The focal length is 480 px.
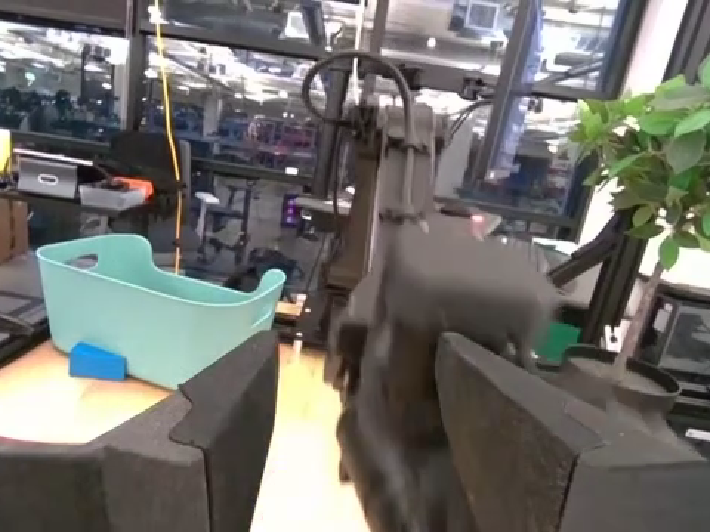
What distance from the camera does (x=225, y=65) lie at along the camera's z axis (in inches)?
128.57

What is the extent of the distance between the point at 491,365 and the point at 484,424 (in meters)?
0.01

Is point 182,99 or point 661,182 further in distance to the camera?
point 182,99

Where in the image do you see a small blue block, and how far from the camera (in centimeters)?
(96, 361), 49.9 centimeters

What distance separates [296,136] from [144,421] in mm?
3474

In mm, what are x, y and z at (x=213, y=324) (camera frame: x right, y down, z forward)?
(-145, 60, 479)

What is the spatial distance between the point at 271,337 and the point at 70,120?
3.86 m

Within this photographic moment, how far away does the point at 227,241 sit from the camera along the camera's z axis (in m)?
3.47

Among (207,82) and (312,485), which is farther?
(207,82)

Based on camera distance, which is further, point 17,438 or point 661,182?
point 661,182

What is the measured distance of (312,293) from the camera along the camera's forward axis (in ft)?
2.44

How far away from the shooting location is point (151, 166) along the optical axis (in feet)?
7.70

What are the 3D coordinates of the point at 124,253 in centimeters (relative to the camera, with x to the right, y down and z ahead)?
(-32.2, -1.8, 64.2)

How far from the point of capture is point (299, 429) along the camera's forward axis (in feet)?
1.62

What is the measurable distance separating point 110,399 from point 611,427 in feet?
1.67

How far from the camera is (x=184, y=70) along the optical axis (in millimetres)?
3253

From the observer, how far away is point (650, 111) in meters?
0.50

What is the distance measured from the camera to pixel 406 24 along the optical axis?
3.30 metres
